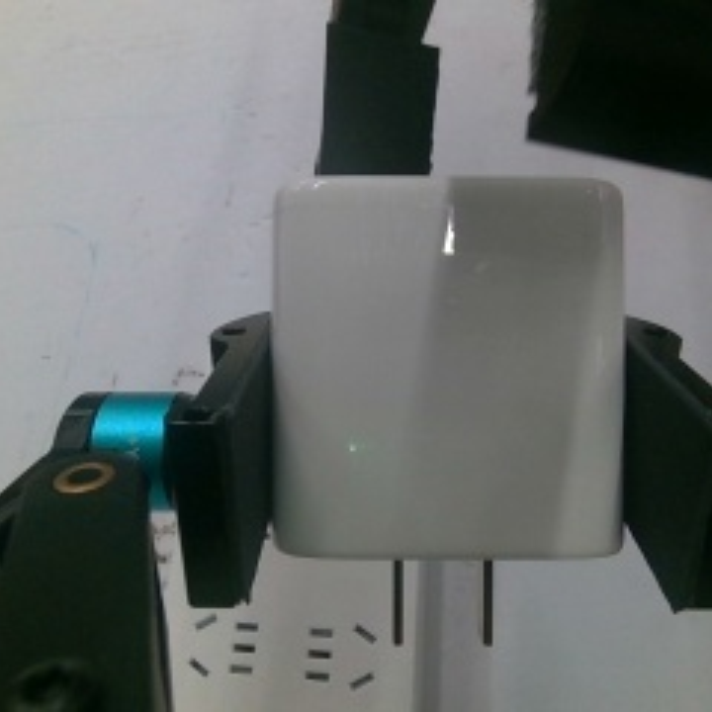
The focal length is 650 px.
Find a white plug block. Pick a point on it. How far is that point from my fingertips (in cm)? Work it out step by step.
Where the fingertips would meet: pixel (434, 398), depth ≈ 11.4 cm
White plug block: pixel (446, 348), depth ≈ 7.5 cm
Forward = object depth - fingertip depth = 7.5 - 11.4 = -3.9 cm
Right of the fingertips ≈ -0.2 cm
Down from the fingertips ≈ -0.8 cm
Distance = √(forward² + right² + down²) = √((-3.9)² + (-0.2)² + (-0.8)²) = 4.0 cm
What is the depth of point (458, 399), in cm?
7.5
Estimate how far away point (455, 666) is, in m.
0.223
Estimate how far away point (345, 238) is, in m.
0.075
